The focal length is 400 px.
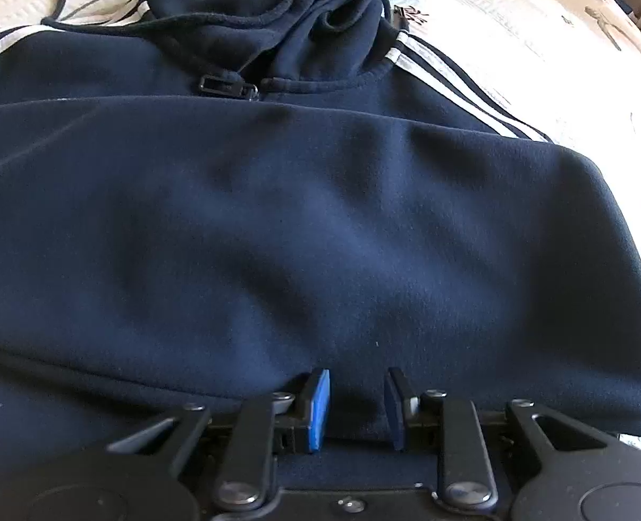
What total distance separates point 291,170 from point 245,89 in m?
0.079

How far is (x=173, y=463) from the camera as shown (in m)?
0.061

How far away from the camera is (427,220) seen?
0.176 m

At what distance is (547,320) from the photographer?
0.533 feet

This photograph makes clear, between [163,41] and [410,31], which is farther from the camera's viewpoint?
[410,31]

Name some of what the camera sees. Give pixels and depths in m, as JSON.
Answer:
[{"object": "bed", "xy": [538, 17], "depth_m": 0.433}]

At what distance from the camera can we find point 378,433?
13.6cm

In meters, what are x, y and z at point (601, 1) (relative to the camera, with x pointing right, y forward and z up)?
(0.771, 0.728, 0.766)

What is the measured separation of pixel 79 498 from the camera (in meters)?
0.048

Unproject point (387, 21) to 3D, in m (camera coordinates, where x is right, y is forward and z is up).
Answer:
(0.046, 0.256, 0.181)

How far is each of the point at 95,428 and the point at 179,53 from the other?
0.663 ft

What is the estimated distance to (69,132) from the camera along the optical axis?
0.146 m

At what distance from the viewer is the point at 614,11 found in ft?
2.426

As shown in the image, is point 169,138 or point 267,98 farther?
point 267,98

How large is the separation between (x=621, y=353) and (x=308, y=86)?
234 mm

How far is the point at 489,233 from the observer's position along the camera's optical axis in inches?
7.02

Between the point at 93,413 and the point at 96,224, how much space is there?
2.88 inches

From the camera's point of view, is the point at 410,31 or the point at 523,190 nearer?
the point at 523,190
